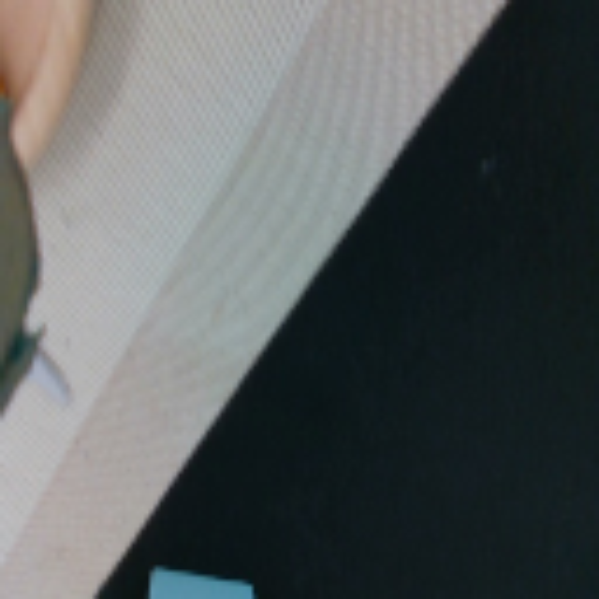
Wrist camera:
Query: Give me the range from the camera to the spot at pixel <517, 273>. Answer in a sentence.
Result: As far as I can tell, the spot at pixel <517, 273> is 8.2 inches from the camera.
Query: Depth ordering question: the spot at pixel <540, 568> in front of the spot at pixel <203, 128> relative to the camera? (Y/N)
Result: N.
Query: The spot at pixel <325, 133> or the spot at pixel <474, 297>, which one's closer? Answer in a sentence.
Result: Measured from the camera, the closer of the spot at pixel <474, 297> and the spot at pixel <325, 133> is the spot at pixel <325, 133>.
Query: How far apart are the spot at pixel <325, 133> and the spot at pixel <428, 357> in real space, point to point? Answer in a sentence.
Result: distance from the spot at pixel <325, 133> to the spot at pixel <428, 357> is roughly 3.5 inches
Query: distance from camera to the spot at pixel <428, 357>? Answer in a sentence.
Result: Along the camera's viewing axis, the spot at pixel <428, 357> is 8.8 inches out.
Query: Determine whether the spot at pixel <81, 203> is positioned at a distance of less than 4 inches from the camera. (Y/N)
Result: N.
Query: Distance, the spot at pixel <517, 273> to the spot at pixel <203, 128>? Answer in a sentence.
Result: Measured in 3D, the distance from the spot at pixel <517, 273> to the spot at pixel <203, 128> is 4.7 inches.
